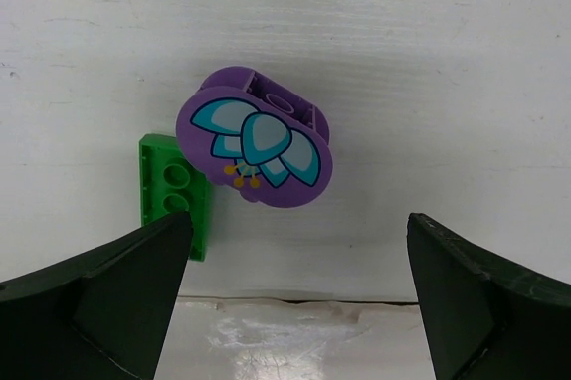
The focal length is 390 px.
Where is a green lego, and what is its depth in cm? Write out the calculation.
Position in the image: (173, 187)
Endpoints: (141, 197), (210, 197)
Span in pixels = 210 - 141 = 69 px
Real span ~ 3.3 cm
Depth = focal length * real span / span in pixels = 390 * 3.3 / 69 = 18.7 cm
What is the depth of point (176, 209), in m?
0.19
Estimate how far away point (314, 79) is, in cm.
16.9
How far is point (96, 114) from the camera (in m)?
0.18
